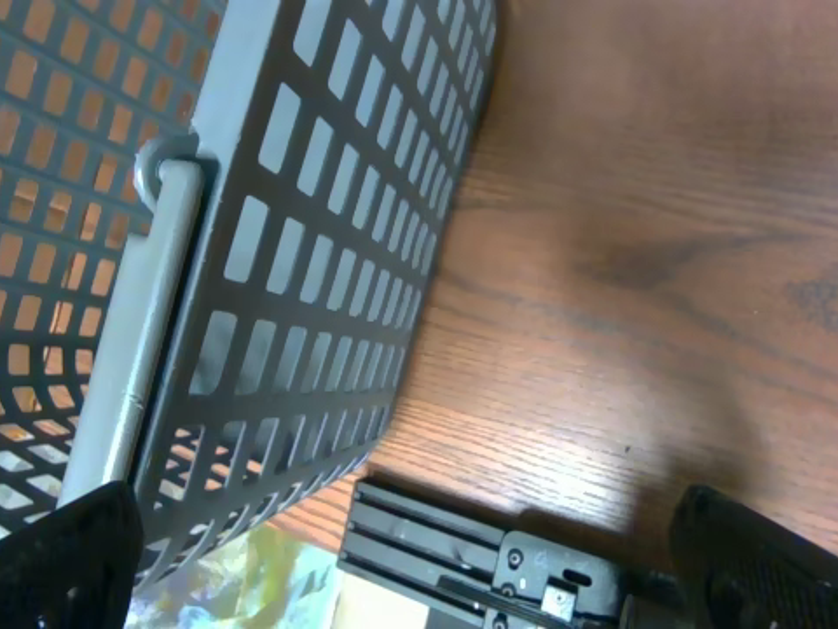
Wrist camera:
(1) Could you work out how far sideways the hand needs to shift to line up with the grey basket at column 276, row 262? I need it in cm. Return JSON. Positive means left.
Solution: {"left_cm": 3.8}
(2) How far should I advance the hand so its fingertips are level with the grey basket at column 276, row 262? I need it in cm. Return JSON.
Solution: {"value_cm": 9.6}
